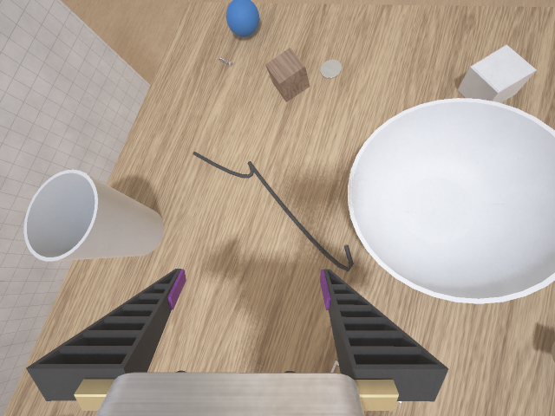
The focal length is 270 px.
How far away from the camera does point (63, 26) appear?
51.2cm

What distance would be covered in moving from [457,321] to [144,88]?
79.2 cm

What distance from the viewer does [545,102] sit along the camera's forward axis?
0.775 feet

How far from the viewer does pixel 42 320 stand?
0.617m

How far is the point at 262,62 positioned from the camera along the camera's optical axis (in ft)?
1.075

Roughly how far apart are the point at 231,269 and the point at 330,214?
0.112 m

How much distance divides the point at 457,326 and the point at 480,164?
0.132 m

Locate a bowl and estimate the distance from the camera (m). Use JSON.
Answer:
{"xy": [459, 200], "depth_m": 0.232}

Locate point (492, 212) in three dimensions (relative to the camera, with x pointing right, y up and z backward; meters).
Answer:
(0.174, -0.004, -0.221)

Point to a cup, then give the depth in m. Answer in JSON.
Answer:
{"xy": [72, 217], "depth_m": 0.266}

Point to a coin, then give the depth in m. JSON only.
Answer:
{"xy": [330, 68], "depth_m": 0.298}

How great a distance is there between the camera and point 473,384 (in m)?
0.203

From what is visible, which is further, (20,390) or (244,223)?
(20,390)

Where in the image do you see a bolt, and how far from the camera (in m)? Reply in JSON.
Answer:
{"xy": [226, 61], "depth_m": 0.338}

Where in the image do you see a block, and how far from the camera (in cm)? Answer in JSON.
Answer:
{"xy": [288, 74], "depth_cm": 27.6}

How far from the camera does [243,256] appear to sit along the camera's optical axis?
275 millimetres

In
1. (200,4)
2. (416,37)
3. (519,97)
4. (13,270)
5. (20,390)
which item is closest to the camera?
(519,97)

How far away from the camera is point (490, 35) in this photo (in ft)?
0.862

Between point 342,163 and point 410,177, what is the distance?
63 mm

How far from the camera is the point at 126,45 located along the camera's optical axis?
155.7 cm

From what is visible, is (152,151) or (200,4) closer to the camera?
(152,151)

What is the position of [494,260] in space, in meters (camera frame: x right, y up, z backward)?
(0.161, -0.039, -0.203)

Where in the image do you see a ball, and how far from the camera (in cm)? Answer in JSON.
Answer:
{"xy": [243, 17], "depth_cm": 31.1}
